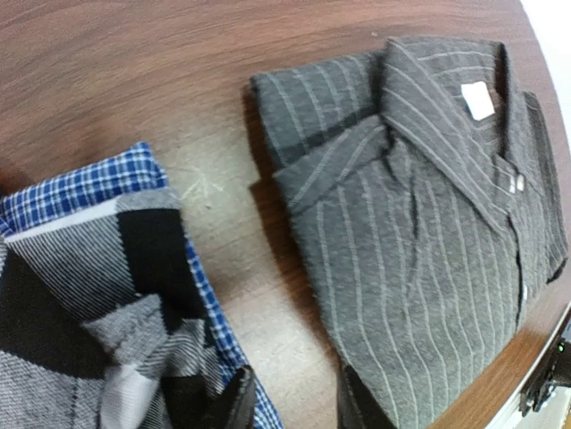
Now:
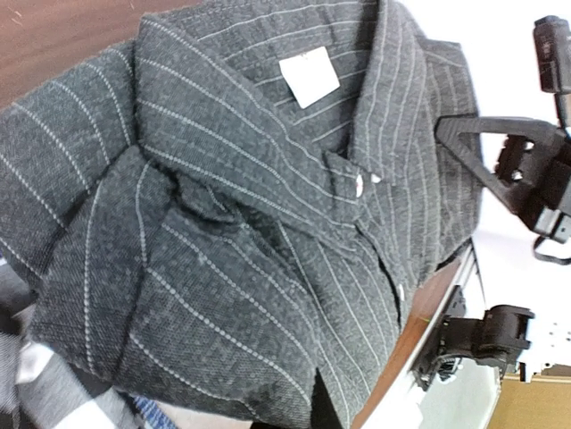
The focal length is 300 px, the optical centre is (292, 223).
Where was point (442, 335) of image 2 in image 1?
[555, 359]
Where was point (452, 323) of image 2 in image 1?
[565, 348]
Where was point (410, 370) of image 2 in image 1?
[520, 392]
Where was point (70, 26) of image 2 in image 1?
out of view
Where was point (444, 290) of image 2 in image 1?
[561, 310]
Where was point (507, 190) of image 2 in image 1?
out of view
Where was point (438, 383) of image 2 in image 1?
[531, 409]
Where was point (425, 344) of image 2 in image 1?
[538, 366]
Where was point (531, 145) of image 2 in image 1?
out of view
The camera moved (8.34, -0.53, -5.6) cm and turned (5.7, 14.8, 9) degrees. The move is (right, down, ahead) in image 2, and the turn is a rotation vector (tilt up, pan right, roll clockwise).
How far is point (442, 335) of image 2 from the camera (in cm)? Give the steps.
Match in image 1: (555, 359)
Lens distortion: too large to triangulate
Depth by eye: about 41.6 cm
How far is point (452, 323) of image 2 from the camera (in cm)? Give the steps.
Match in image 1: (565, 348)
Lens distortion: too large to triangulate
Depth by eye: about 41.6 cm
